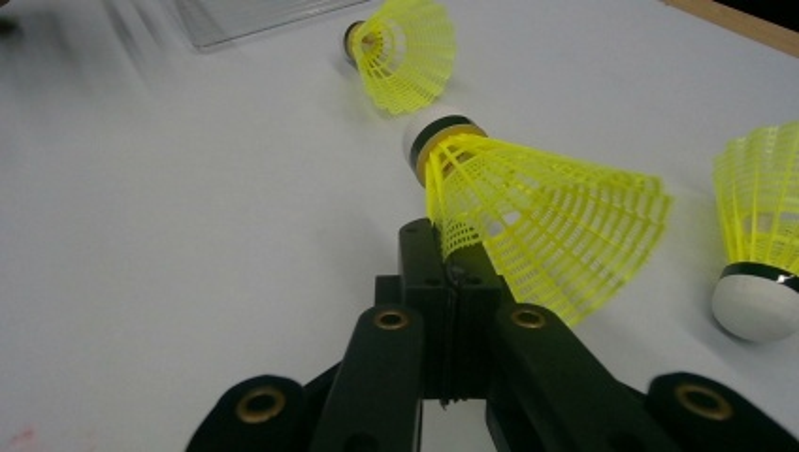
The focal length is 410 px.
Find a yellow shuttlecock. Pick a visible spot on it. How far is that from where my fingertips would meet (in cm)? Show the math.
Where the fingertips would meet: pixel (431, 249), depth ≈ 11.2 cm
Yellow shuttlecock: pixel (756, 168), depth ≈ 16.4 cm
Forward = object depth − fingertip depth = 16.4 − 11.2 = 5.2 cm
Right of the fingertips ≈ 13.5 cm
Down from the fingertips ≈ -3.0 cm
Total distance = √(forward² + right² + down²) = √(5.2² + 13.5² + (-3.0)²) = 14.8 cm
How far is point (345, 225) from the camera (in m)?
0.196
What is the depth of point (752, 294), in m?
0.147
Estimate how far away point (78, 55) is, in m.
0.288
